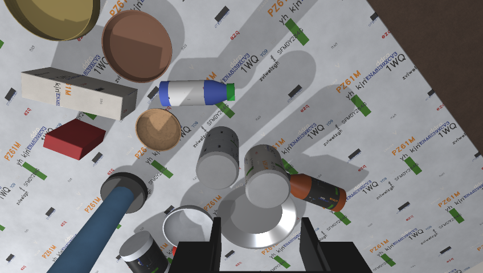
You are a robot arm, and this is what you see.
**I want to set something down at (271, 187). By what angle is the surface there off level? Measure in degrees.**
0

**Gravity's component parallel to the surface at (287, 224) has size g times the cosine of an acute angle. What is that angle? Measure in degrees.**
60

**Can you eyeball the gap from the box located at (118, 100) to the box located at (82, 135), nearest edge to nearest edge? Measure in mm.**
45

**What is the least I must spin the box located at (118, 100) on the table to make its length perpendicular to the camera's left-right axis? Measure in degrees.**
73

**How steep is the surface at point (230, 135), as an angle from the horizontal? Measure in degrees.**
90

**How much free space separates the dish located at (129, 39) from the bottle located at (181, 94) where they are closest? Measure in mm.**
6

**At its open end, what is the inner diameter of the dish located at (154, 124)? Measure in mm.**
78

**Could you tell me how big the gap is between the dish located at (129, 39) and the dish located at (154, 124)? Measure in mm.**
45

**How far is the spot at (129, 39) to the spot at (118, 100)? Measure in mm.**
108

